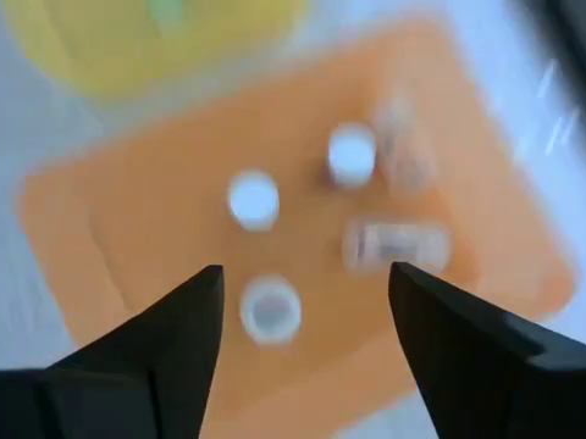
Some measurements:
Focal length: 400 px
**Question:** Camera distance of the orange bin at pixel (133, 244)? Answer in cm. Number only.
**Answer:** 26.7

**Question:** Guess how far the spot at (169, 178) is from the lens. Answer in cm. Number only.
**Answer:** 27.2

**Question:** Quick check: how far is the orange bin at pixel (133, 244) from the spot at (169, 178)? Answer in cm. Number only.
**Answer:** 5.1

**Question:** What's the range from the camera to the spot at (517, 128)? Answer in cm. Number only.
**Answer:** 30.4

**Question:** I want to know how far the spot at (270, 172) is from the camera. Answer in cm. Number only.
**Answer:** 27.8

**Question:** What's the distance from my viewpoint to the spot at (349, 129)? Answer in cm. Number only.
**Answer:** 28.4

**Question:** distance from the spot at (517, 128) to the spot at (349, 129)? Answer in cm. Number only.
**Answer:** 13.1

